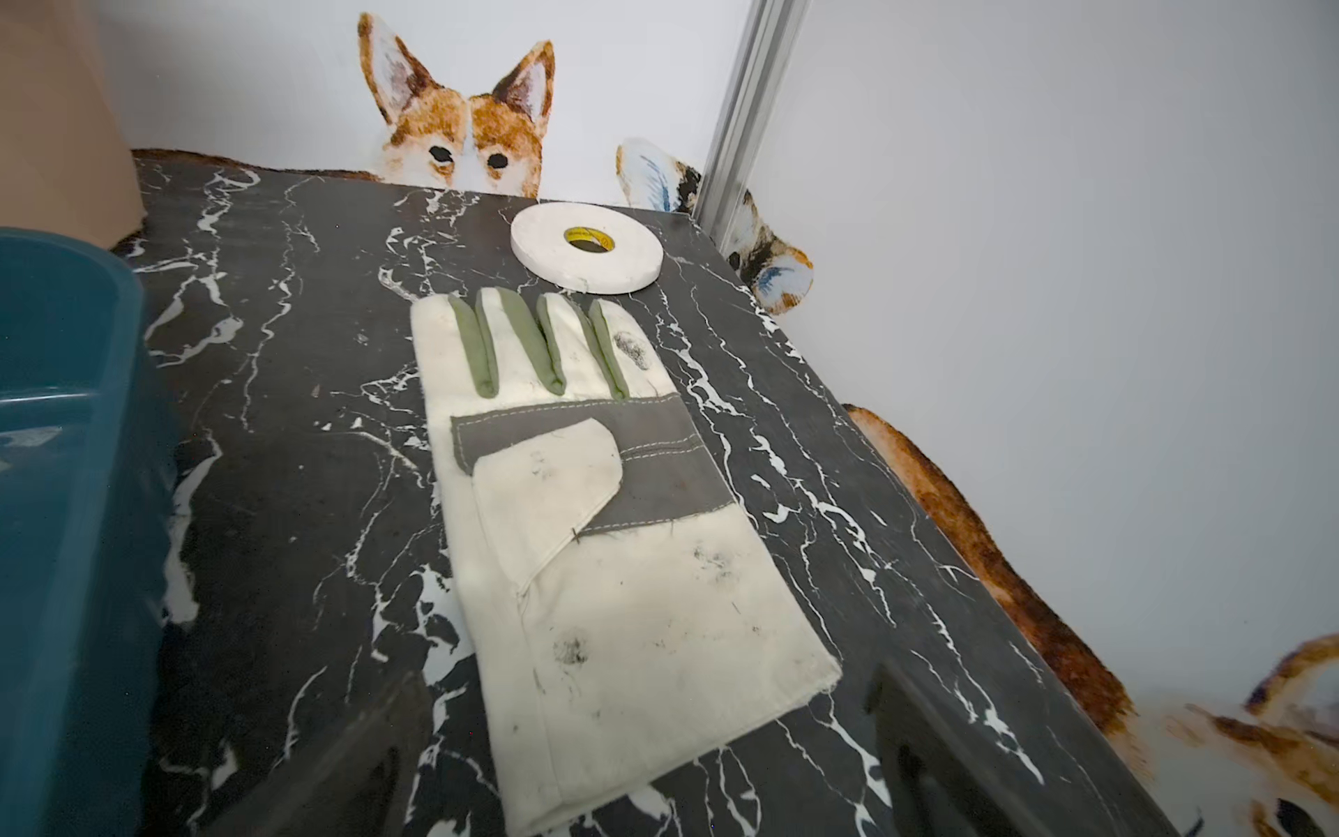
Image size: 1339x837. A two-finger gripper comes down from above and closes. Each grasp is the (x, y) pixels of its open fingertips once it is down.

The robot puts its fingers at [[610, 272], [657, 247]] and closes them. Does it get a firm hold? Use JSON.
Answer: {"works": false, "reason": "finger_hits_object"}

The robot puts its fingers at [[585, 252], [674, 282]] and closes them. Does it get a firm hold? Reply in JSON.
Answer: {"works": true}

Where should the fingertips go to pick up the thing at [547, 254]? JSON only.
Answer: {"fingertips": [[592, 250], [675, 266]]}

